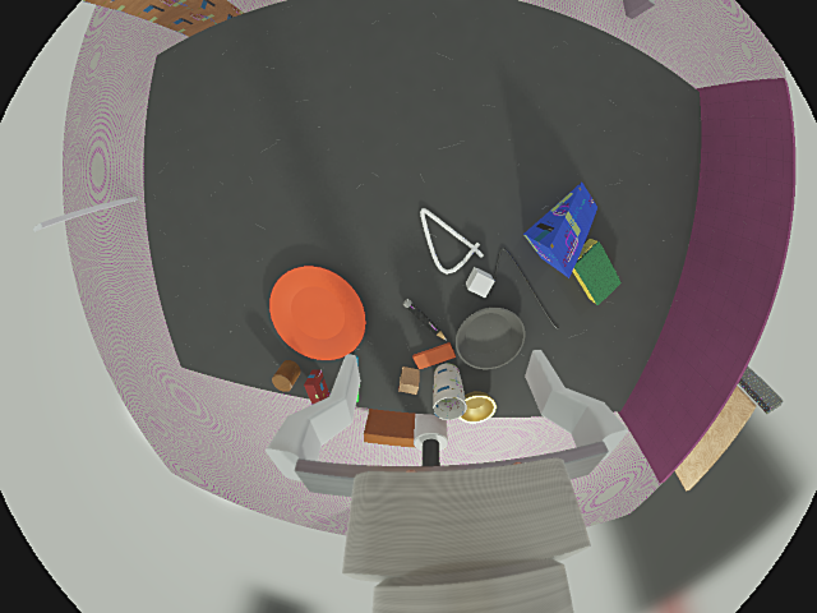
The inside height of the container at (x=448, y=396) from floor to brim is 4 inches.
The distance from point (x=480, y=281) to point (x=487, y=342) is 6 inches.
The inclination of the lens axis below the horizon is 66 deg.
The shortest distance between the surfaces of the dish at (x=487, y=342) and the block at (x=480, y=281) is 1 inch.
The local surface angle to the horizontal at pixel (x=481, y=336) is 0 deg.
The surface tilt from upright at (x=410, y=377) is 0 deg.
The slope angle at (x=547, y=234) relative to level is 90 deg.
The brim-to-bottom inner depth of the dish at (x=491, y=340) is 1 inch.
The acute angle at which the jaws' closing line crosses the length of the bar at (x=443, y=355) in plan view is 23 deg.
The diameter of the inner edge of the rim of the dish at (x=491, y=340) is 5 inches.
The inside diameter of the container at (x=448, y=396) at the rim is 2 inches.
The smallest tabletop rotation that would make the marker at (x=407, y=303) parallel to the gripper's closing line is 47 deg.
